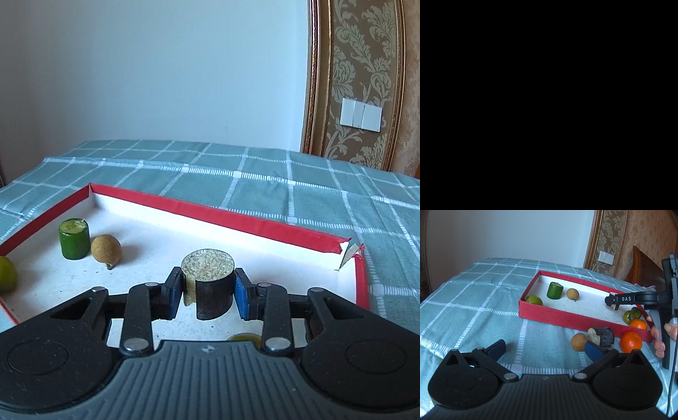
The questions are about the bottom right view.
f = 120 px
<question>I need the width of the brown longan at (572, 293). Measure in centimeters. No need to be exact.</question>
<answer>3 centimeters</answer>
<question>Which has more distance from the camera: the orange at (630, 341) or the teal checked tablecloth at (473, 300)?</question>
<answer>the teal checked tablecloth</answer>
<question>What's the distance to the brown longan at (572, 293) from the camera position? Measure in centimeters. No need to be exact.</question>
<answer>27 centimeters</answer>
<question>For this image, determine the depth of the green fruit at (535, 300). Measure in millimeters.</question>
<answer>197 millimeters</answer>
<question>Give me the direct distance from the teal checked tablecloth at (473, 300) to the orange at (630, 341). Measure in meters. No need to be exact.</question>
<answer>0.31 meters</answer>
